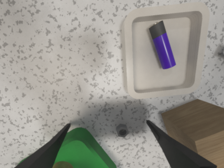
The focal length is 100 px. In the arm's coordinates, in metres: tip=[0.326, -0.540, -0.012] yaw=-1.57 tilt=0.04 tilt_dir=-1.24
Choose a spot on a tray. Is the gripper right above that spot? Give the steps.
Tray: at (183, 44)
Where the gripper would land: (108, 121)
Gap right in the picture ~ 0.096 m
Gap up in the picture ~ 0.100 m
Picture right, in the arm's axes = (cos(yaw), sin(yaw)) = (cos(-1.57), sin(-1.57)) = (0.001, -1.000)
Picture up, in the arm's axes = (-sin(yaw), cos(yaw)) = (1.000, 0.001)
Move = gap right * picture right + gap up * picture up = 0.096 * (0.001, -1.000) + 0.100 * (1.000, 0.001) = (0.100, -0.096) m
Target = tip + move = (0.326, -0.540) + (0.100, -0.096) = (0.426, -0.636) m
Distance to move = sqrt(0.100**2 + (-0.096)**2) = 0.139 m
Lined up (within 0.02 m)? 0.139 >= 0.02, so no
